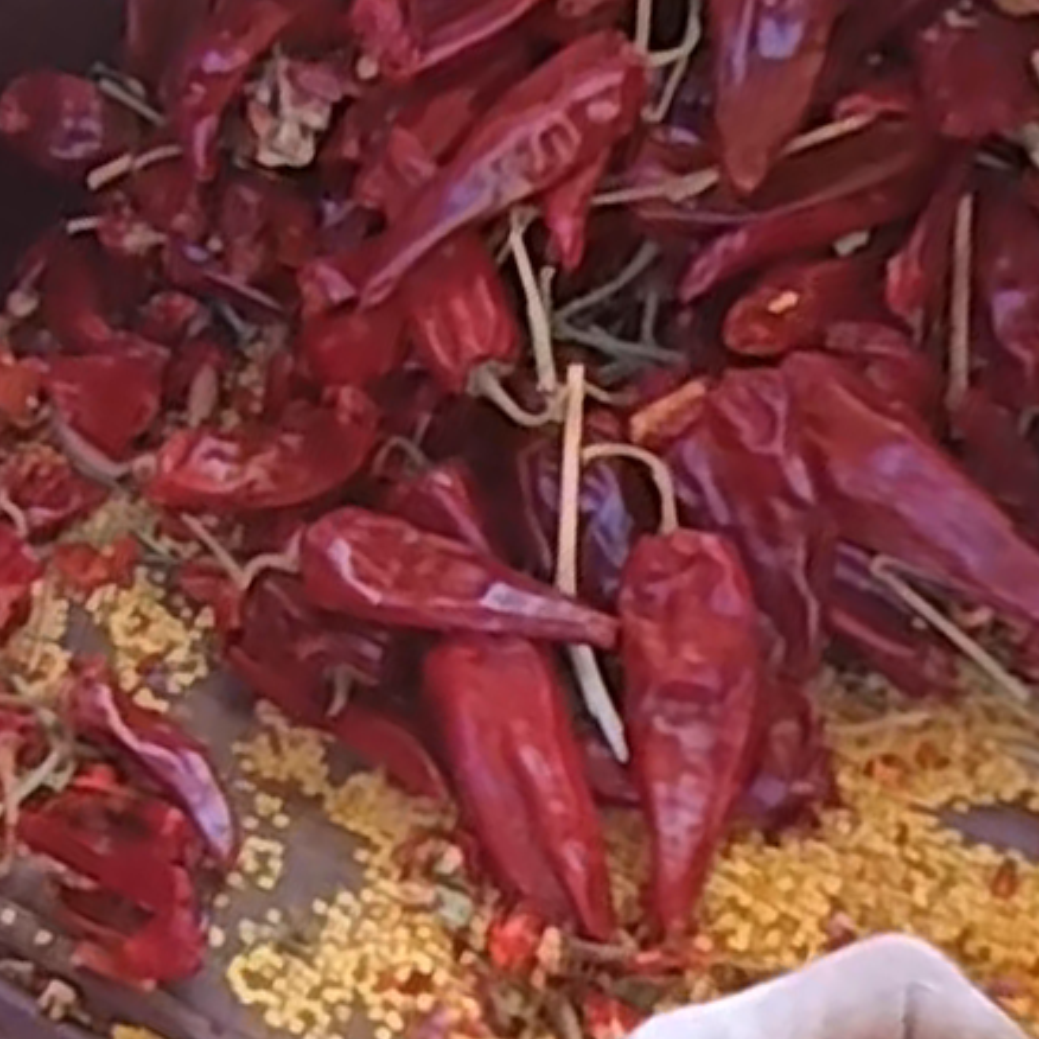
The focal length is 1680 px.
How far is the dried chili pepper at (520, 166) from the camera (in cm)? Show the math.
Endpoints: (359, 287), (647, 58)
True span ≈ 10.0 cm
Span in the image = √((647 - 359)² + (287 - 58)²) = 368 px
Depth = focal length · true span / span in the image = 1680 · 10.0 / 368 = 45.7 cm
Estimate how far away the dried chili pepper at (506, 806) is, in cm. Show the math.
Endpoints: (488, 637), (580, 937)
True span ≈ 7.6 cm
Span in the image = √((580 - 488)² + (937 - 637)²) = 314 px
Depth = focal length · true span / span in the image = 1680 · 7.6 / 314 = 40.7 cm
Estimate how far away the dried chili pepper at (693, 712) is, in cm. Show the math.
Endpoints: (654, 533), (688, 937)
True span ≈ 10.0 cm
Span in the image = √((688 - 654)² + (937 - 533)²) = 405 px
Depth = focal length · true span / span in the image = 1680 · 10.0 / 405 = 41.5 cm
